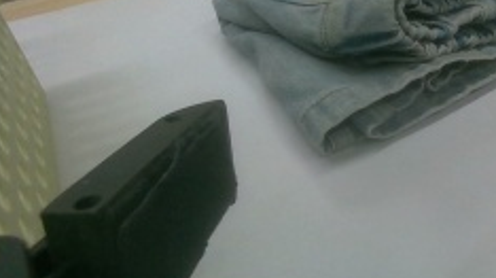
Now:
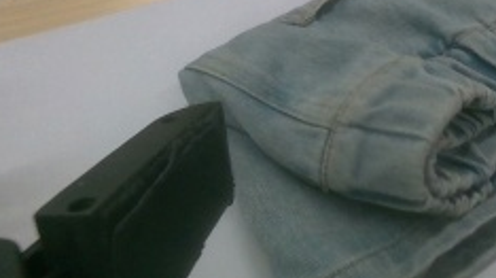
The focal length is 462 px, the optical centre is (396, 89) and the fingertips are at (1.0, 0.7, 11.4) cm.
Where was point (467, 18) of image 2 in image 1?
out of view
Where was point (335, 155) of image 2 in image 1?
[331, 16]
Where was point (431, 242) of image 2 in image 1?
[407, 73]
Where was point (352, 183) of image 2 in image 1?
[345, 33]
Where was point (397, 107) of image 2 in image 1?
out of view
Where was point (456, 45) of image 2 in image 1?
out of view
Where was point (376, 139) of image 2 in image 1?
out of view
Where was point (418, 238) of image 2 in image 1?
[397, 73]
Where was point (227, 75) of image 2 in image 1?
out of view
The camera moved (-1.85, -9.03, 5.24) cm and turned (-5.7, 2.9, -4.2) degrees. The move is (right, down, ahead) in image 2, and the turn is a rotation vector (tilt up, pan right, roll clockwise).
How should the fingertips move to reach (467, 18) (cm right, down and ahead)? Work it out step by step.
Same point in image 1: out of view, so can't triangulate
Depth ≈ 24.8 cm
Right of the camera = (x − centre x) × depth / focal length = (467 − 396) × 24.8 / 462 = 3.8 cm
Down from the camera = (y − centre y) × depth / focal length = (18 − 89) × 24.8 / 462 = -3.8 cm
From the fingertips = (right, down, depth) − fingertips = (3.8, -3.8, 24.8) − (1.0, 0.7, 11.4) = (2.8, -4.5, 13.4) cm
Between the fingers? no
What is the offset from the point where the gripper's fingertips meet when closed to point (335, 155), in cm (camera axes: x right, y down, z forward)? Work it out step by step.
Same point in image 1: (331, 16)
Lens distortion: small
Corrected for the turn = (331, 16) rotated by (5.7, -2.9, 4.2) degrees = (313, -38)
Disparity in y = -38 − 155 = -193 px
Pixels from centre = -38 − 89 = -127 px
Depth = (focal length × move down − pixels from centre × move ahead) / disparity = (462 × (-9.03) − (-127) × 5.24) / (-193) = (-4171.86 − (-665.48)) / (-193) = -3506.38 / (-193) = 18.2 cm
Right of the camera = (x − centre x) × depth / focal length = (335 − 396) × 18.2 / 462 = -2.4 cm
Down from the camera = (y − centre y) × depth / focal length = (155 − 89) × 18.2 / 462 = 2.6 cm
From the fingertips = (right, down, depth) − fingertips = (-2.4, 2.6, 18.2) − (1.0, 0.7, 11.4) = (-3.4, 1.9, 6.8) cm
Between the fingers? no
